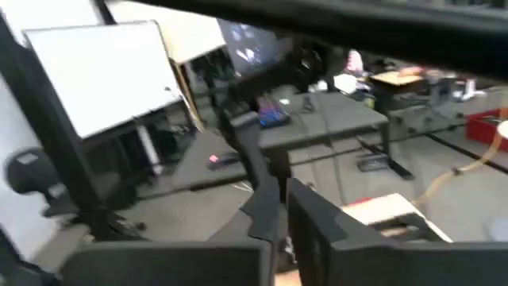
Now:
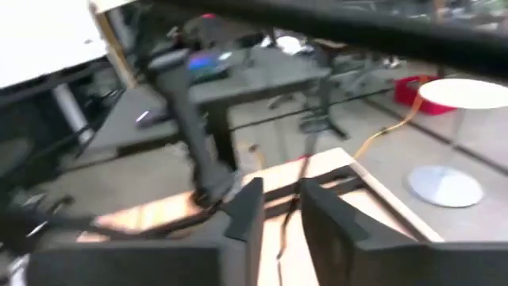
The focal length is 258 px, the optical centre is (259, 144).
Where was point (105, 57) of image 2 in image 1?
[180, 102]
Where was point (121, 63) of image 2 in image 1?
[191, 106]
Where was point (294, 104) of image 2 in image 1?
[352, 141]
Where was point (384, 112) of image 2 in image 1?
[455, 150]
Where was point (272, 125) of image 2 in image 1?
[330, 163]
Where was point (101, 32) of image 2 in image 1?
[177, 82]
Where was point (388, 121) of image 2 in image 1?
[460, 161]
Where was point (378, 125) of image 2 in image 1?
[447, 165]
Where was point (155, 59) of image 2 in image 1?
[234, 119]
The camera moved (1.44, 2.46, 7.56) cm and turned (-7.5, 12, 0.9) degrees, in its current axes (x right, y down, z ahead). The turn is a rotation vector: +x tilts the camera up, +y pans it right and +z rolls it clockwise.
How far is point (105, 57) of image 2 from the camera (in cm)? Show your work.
Same point in image 1: (180, 102)
Lens distortion: small
Corrected for the turn = (180, 102) rotated by (7.5, -12, -0.9) degrees = (111, 62)
Shift in x = 111 - 105 = 6 px, too small to triangulate
Depth ~ 261.3 cm
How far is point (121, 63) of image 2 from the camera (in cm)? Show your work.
Same point in image 1: (191, 106)
Lens distortion: small
Corrected for the turn = (191, 106) rotated by (7.5, -12, -0.9) degrees = (125, 67)
Shift in x = 125 - 121 = 4 px, too small to triangulate
Depth ~ 261.9 cm
